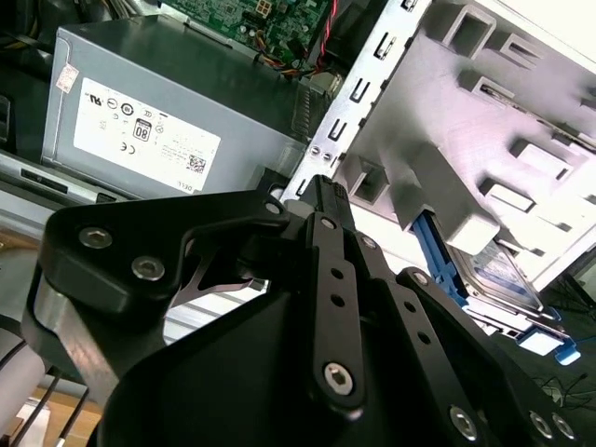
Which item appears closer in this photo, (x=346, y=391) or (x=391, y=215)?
(x=346, y=391)

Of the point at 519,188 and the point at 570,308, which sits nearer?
the point at 519,188

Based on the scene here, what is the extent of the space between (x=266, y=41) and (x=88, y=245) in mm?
283

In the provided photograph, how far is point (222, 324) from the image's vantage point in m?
0.074

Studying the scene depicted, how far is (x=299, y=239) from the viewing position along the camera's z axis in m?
0.116

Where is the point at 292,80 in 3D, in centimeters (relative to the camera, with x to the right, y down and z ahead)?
(-0.4, -12.4, 32.3)

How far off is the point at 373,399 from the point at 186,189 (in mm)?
183

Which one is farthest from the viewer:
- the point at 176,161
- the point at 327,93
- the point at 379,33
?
the point at 327,93

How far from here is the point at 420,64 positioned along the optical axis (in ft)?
1.061

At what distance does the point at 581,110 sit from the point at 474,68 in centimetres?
11.2

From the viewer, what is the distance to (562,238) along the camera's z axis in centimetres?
42.1

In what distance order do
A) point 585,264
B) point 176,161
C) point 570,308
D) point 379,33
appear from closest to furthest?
point 379,33 < point 176,161 < point 585,264 < point 570,308

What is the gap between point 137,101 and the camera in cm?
19.8

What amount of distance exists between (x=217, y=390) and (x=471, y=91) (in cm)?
32.7

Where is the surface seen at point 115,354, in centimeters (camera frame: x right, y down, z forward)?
(-3.3, 2.4, 6.7)

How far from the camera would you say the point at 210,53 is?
0.276 metres

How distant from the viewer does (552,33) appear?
0.307 metres

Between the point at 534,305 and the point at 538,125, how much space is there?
0.562ft

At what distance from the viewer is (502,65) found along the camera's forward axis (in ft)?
1.045

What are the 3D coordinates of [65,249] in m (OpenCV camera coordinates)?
(-0.044, 0.005, 0.069)

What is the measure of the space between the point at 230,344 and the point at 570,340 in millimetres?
319

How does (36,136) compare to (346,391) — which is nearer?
(346,391)

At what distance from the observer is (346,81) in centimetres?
17.4
